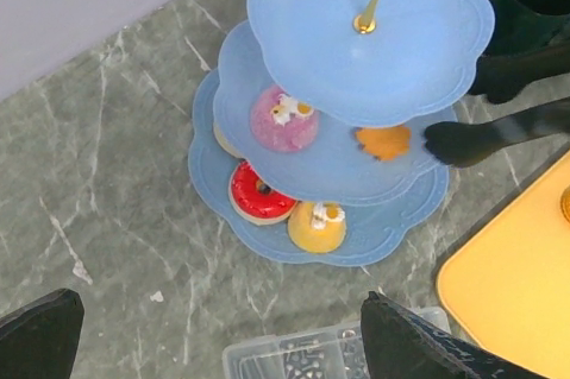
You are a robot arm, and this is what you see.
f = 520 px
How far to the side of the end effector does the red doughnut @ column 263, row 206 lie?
1.1 inches to the right

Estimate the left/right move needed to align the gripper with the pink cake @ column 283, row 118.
1.5 inches to the right

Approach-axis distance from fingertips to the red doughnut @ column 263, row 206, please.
9.9 inches

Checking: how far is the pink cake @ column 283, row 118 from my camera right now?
15.4 inches

